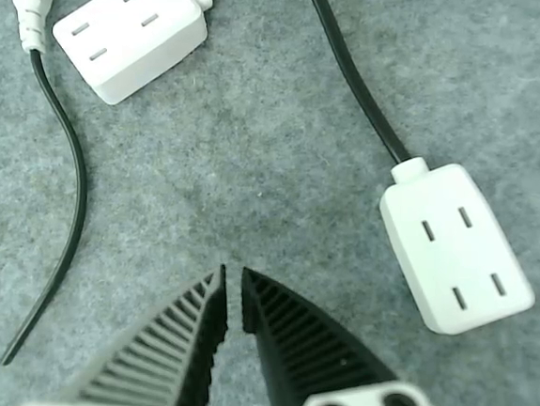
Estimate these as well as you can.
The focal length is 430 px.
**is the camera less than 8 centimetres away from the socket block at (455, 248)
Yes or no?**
No.

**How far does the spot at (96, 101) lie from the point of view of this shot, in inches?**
7.1 inches.

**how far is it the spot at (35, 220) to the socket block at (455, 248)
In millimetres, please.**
156 millimetres.

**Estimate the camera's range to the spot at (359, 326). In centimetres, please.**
15.3 centimetres.

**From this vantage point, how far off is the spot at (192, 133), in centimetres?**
17.4 centimetres.

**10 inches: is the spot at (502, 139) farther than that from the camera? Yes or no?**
No.

